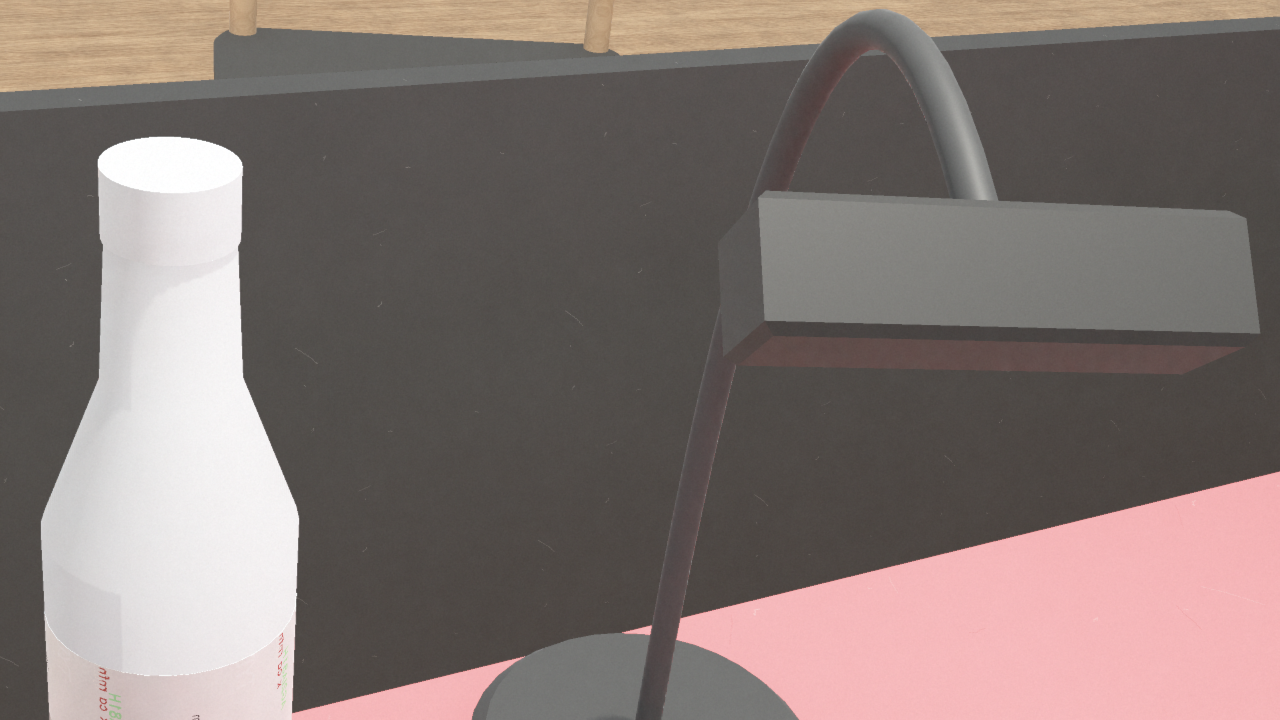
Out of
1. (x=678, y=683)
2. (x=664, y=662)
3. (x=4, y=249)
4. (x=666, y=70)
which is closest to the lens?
(x=664, y=662)

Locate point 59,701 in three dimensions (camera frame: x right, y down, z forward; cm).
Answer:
(-14.0, 8.3, 41.4)

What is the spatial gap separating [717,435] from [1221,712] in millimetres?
261

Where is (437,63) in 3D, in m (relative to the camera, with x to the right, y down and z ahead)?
(-0.211, -0.309, 1.783)

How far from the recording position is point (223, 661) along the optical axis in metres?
0.403

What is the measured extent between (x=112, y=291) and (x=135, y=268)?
0.010 m

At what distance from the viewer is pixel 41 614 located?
0.771 metres

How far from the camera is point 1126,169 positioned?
0.986 metres

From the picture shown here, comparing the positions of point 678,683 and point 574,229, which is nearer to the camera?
point 678,683

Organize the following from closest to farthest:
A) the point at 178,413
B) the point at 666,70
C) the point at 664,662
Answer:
1. the point at 178,413
2. the point at 664,662
3. the point at 666,70

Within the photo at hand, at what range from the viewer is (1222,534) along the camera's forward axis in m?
0.732

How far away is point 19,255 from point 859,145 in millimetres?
414

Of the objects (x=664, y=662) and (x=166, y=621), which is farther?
(x=664, y=662)

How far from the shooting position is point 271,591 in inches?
15.98

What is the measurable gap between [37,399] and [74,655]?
34.3cm

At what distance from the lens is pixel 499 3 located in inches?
136.90

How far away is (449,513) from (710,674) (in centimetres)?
30.9

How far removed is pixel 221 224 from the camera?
366 mm

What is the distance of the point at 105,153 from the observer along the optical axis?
36.8 centimetres

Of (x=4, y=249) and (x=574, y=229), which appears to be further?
(x=574, y=229)

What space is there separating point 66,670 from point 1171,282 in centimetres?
26.8

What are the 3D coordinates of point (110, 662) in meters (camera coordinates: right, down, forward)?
(-0.123, 0.070, 0.397)

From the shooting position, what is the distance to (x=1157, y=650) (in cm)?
65.3
